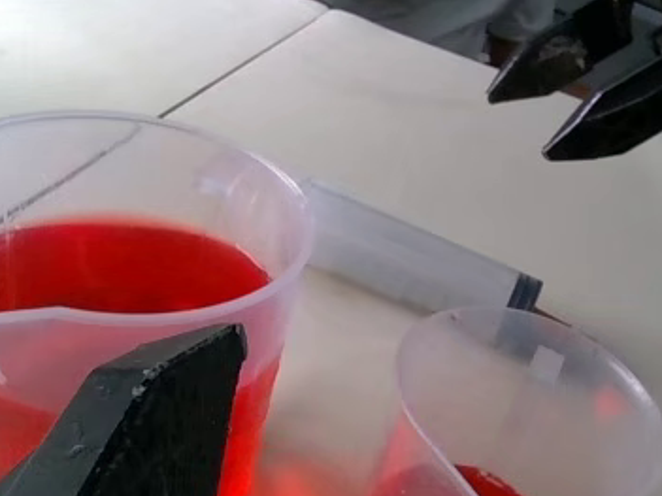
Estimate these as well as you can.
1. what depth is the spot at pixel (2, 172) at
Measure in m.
0.206 meters
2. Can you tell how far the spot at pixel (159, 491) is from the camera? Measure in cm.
7.4 centimeters
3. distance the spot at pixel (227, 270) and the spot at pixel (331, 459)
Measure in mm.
86 millimeters
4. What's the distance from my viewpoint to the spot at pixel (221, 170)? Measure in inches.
8.9 inches
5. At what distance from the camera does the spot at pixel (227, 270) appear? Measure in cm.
22.8 centimeters
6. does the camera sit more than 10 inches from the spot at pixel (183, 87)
yes
